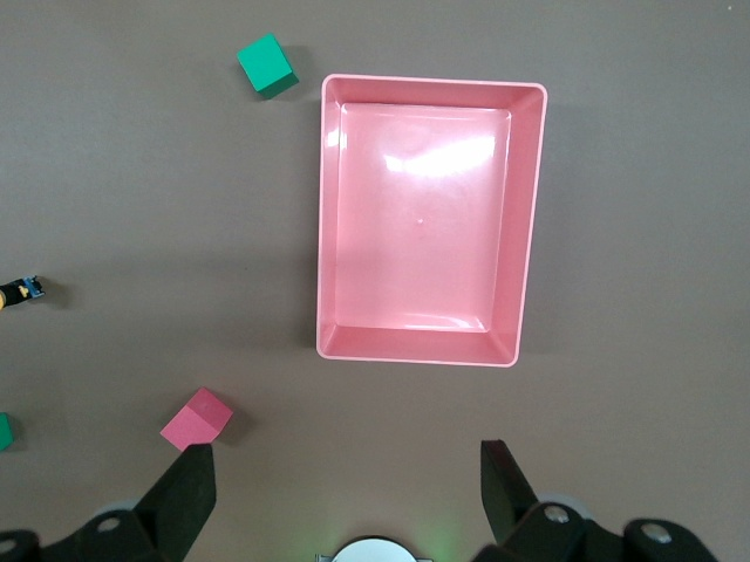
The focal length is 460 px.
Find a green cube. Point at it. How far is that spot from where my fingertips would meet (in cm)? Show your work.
Where the fingertips would meet: at (347, 447), depth ~ 16.4 cm
Green cube: at (266, 67), depth ~ 52.3 cm
Forward = object depth - fingertip depth = 52.3 - 16.4 = 35.9 cm
Right of the fingertips ~ -11.8 cm
Down from the fingertips ~ -31.0 cm
Straight-line distance = sqrt(forward**2 + right**2 + down**2) = sqrt(35.9**2 + (-11.8)**2 + (-31.0)**2) = 48.9 cm
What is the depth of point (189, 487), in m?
0.129
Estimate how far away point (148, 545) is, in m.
0.094
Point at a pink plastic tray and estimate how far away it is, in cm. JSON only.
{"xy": [430, 160], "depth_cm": 58.9}
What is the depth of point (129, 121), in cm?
58.3
